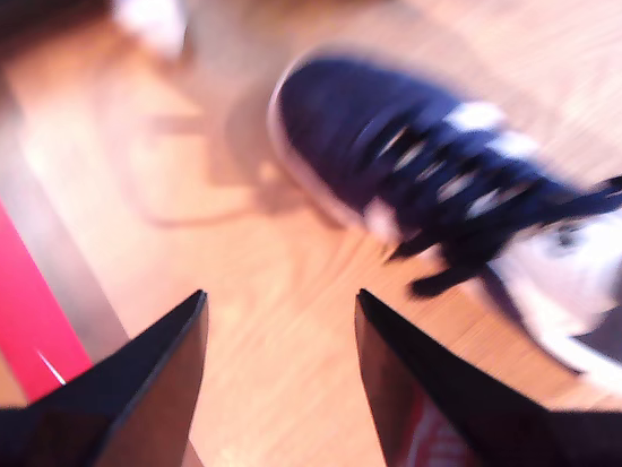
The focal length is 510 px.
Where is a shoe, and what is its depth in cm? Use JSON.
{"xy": [403, 158], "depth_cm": 26.0}
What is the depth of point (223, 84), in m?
0.33
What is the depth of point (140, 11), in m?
0.30
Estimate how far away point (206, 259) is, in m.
0.32
